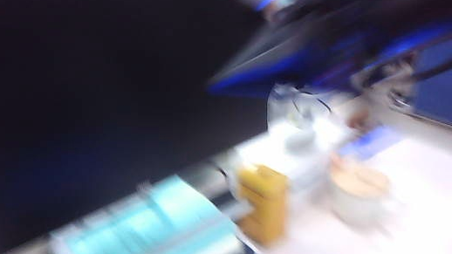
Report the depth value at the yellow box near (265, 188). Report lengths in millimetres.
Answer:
roughly 667 millimeters
